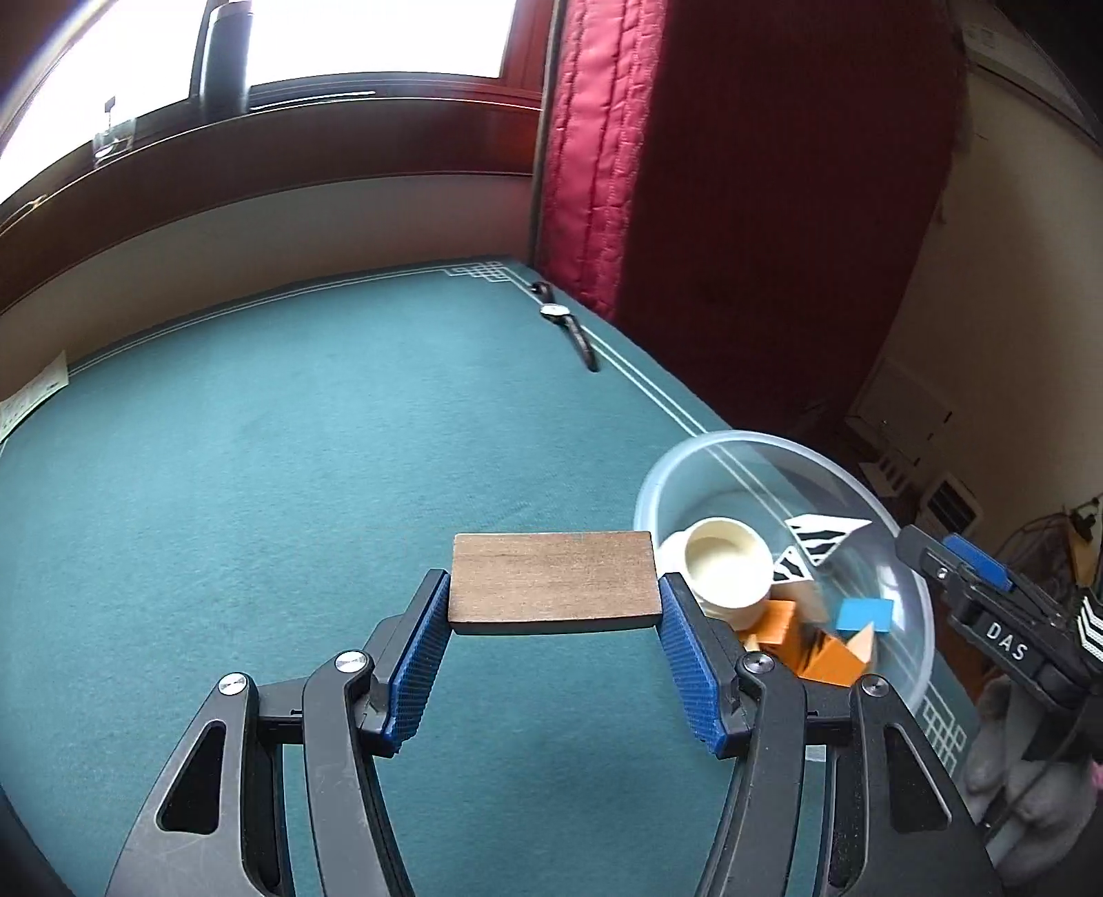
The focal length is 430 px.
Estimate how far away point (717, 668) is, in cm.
7.6
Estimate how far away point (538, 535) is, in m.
0.122
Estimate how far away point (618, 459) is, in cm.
28.9
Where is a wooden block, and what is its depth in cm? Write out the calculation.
Pixel: (515, 584)
Edge pixels: (451, 584), (656, 581)
Apparent span = sqrt((656 - 451)**2 + (584 - 581)**2) = 205 px
Physical span ~ 5.7 cm
Depth = focal length * physical span / apparent span = 430 * 5.7 / 205 = 12.0 cm
